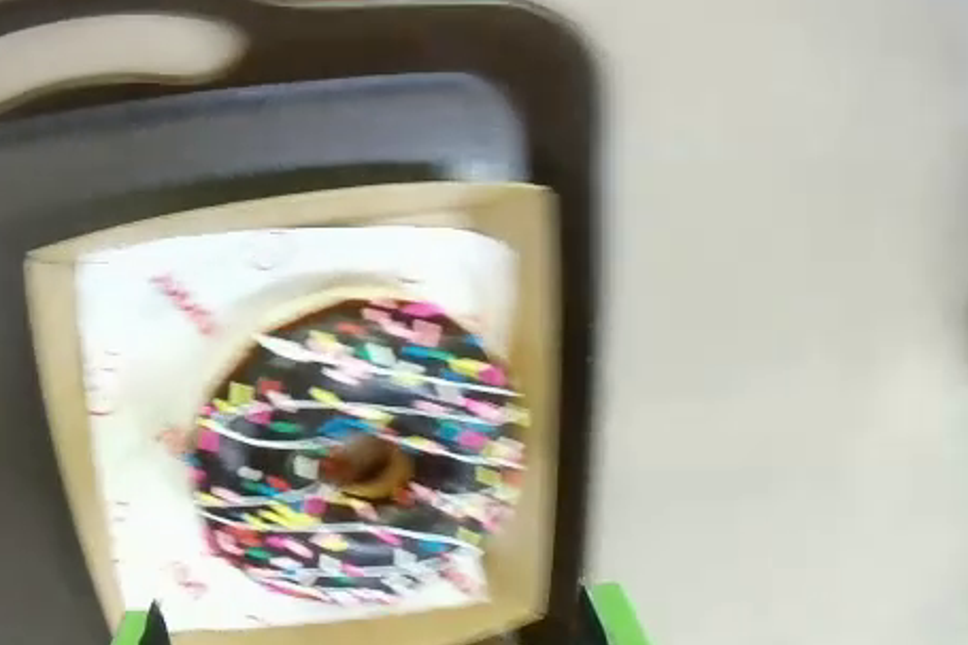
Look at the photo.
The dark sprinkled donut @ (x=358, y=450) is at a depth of 20.1 cm.
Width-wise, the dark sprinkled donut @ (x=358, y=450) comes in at 9.1 cm.
